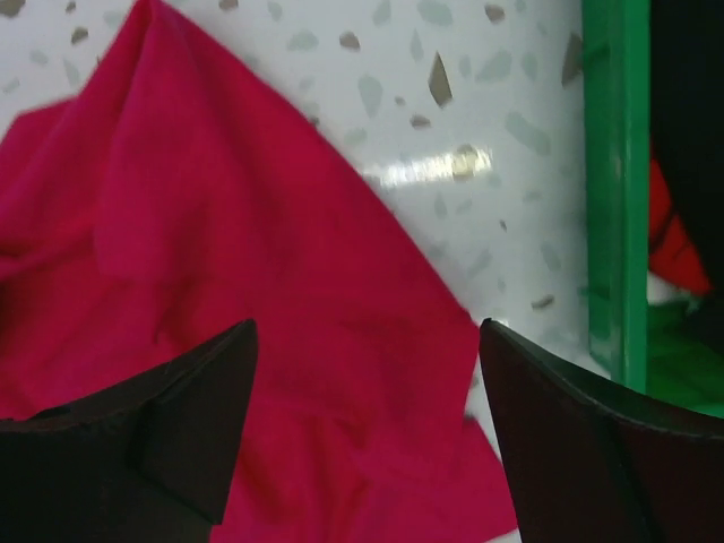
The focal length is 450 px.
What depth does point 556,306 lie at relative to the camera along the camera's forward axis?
265mm

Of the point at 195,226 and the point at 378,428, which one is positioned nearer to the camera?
the point at 195,226

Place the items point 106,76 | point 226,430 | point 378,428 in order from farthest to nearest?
1. point 378,428
2. point 106,76
3. point 226,430

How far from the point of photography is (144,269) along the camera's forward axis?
0.749 ft

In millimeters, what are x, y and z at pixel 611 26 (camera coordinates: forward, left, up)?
(188, -103, 108)

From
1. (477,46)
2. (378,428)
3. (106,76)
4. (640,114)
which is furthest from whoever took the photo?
(378,428)

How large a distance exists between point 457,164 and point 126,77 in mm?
175

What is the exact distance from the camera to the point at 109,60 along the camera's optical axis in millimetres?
211

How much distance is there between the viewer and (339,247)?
0.251 metres

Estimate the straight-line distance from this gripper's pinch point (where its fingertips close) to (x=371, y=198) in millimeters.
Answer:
110

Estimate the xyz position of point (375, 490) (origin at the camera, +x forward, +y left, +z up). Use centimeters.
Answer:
(28.0, -0.2, -13.4)

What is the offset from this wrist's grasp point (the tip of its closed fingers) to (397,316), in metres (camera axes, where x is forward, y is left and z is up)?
(0.105, -0.017, -0.004)

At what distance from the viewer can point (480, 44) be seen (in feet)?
0.783

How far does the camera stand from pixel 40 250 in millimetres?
233

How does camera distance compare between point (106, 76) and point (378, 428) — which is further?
point (378, 428)

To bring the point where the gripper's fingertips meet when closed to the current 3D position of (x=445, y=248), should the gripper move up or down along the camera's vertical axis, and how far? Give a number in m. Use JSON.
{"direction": "up", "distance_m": 0.035}

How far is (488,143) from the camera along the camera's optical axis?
24.7cm

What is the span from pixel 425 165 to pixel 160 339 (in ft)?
0.587

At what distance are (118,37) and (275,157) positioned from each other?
9.1 cm

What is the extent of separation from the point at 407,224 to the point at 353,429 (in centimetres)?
12.6

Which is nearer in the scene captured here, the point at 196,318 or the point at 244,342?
the point at 244,342

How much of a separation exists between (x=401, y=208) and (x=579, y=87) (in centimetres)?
11.9

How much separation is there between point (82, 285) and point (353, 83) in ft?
0.617

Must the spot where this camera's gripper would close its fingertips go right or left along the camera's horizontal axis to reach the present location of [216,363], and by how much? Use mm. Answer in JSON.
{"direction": "left", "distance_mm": 37}

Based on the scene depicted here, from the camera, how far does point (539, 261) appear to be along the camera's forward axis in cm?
26.0

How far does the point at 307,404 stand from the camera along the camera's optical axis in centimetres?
26.7

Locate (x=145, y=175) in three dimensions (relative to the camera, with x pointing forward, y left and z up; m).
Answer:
(0.219, 0.112, 0.051)
